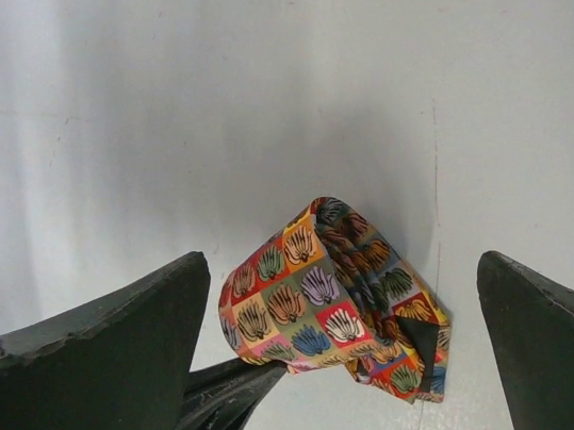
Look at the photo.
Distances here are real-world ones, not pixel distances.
The Euclidean distance from pixel (136, 108) to pixel (415, 208) measures 0.21 metres.
From the viewpoint of this photo, pixel (428, 373) is 0.26 metres away.
The distance from pixel (428, 373) to pixel (11, 257) is 0.41 metres.
In the comparison between pixel (11, 257) and pixel (244, 193), the closer to the camera is pixel (244, 193).
